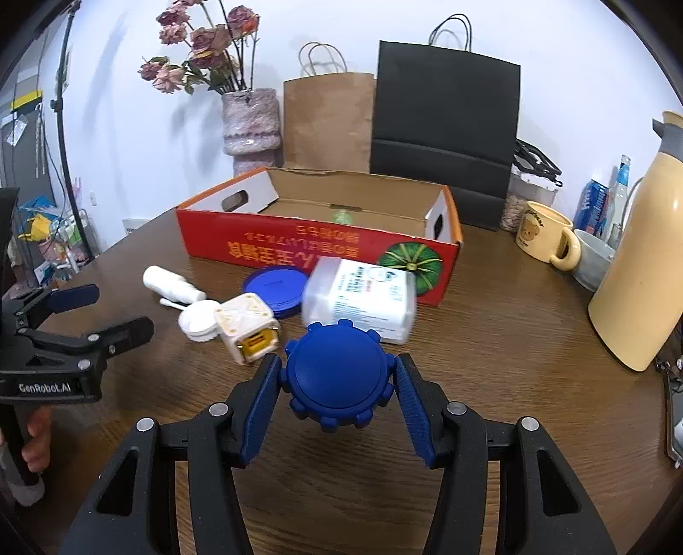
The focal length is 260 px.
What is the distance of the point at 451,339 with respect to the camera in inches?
8.30

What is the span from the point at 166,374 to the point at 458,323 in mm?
260

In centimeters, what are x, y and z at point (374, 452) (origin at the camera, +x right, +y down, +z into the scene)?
(2.2, 9.9, 13.6)

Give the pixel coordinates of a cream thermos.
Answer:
(645, 273)

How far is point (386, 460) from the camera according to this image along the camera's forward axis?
0.432ft

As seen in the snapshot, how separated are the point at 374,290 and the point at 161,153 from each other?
0.91 m

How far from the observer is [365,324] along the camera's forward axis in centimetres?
19.1

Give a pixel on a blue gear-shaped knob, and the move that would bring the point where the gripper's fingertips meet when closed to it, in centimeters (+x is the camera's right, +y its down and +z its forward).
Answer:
(337, 379), offset (-0.1, 0.1, -2.4)

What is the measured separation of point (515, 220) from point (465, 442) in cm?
48.7

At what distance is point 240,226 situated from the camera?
0.26 m

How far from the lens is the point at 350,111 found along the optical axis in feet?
1.38

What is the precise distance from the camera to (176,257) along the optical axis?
316 mm

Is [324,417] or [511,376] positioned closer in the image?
[324,417]

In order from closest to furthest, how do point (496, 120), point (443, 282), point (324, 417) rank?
point (324, 417), point (443, 282), point (496, 120)

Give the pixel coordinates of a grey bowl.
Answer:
(592,260)

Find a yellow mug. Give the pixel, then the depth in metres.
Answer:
(544, 240), 0.316 metres

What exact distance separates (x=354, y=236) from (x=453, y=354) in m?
0.13

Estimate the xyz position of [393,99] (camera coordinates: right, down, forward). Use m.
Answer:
(0.094, -0.320, 0.349)

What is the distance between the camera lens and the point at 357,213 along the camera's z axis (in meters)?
0.43

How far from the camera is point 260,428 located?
0.250 feet

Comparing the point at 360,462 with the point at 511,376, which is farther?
the point at 511,376
